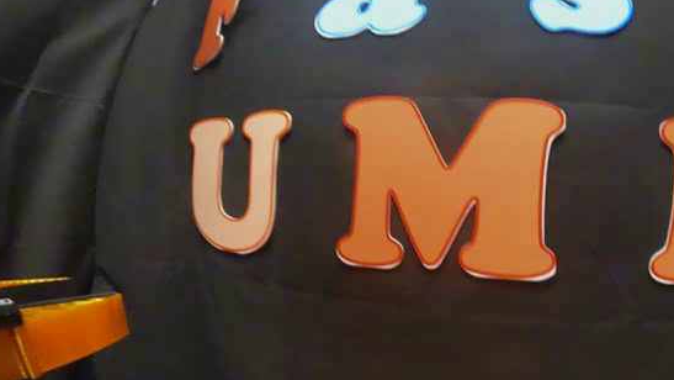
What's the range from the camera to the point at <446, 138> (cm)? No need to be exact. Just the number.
58

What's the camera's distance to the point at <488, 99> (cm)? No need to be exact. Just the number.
56

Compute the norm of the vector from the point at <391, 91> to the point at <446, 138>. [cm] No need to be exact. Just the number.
14

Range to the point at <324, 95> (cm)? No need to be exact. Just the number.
69

